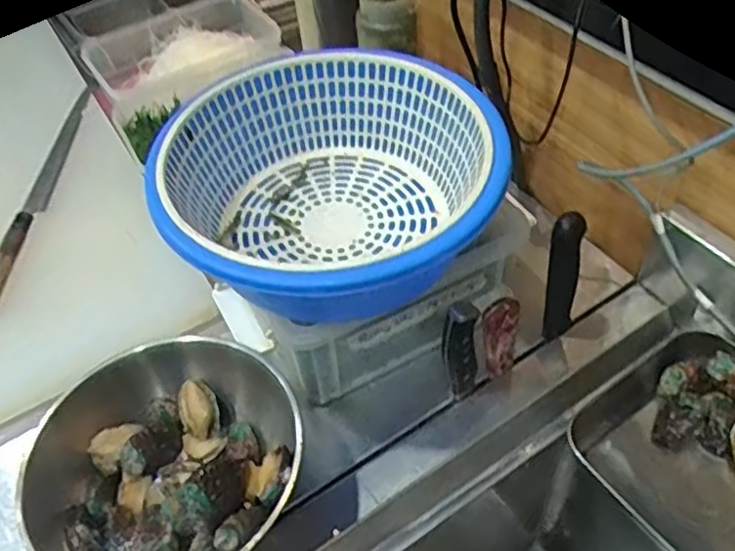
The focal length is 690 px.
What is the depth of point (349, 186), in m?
0.538
